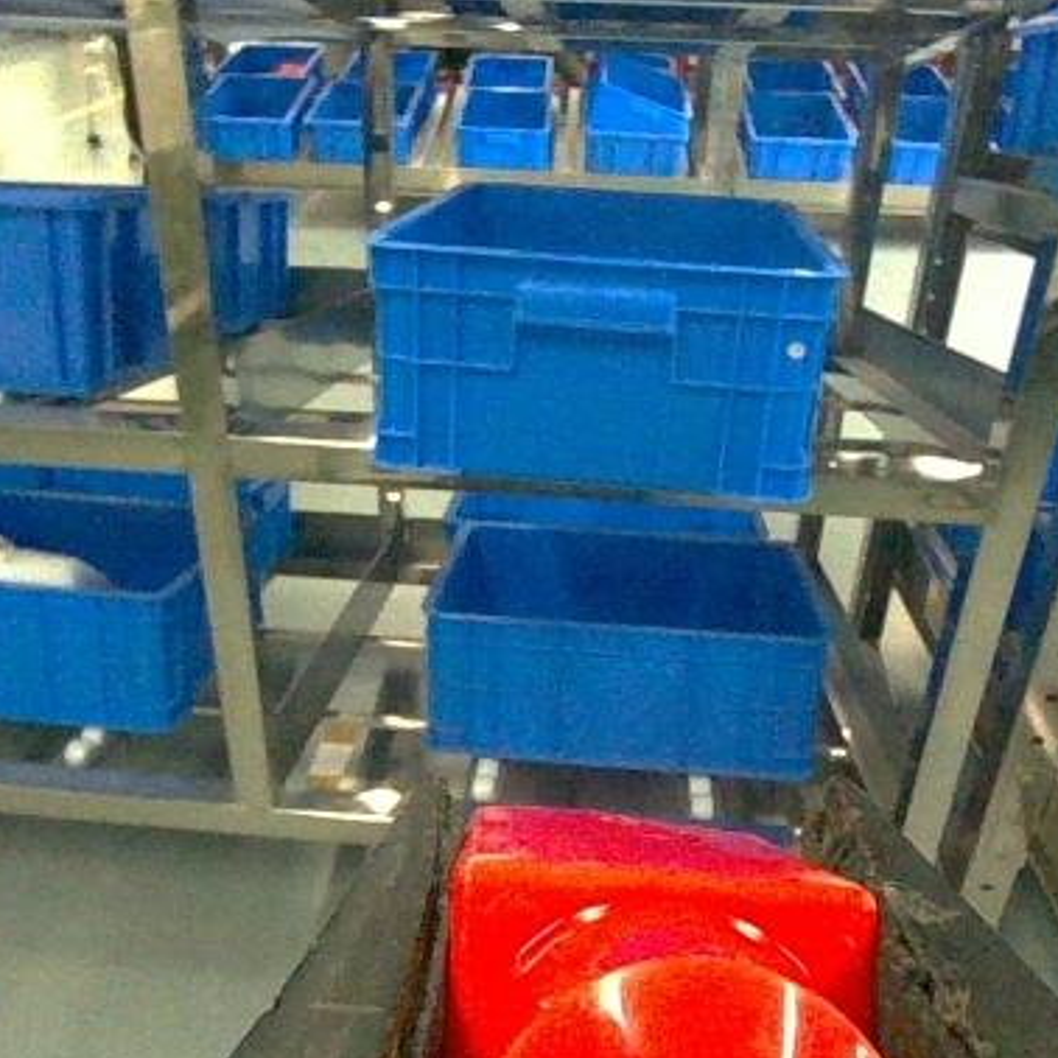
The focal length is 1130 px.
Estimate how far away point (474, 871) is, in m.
0.078
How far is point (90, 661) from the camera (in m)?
1.203
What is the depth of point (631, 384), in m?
0.759
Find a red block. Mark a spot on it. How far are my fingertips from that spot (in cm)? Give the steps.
Where the fingertips would meet: at (622, 817), depth ≈ 10.1 cm
Red block: at (664, 1051), depth ≈ 6.4 cm
Ahead = object depth - fingertip depth = 6.4 - 10.1 = -3.7 cm
Right of the fingertips ≈ -0.1 cm
Down from the fingertips ≈ 0.5 cm
Straight-line distance = √(ahead² + right² + down²) = √((-3.7)² + (-0.1)² + 0.5²) = 3.7 cm
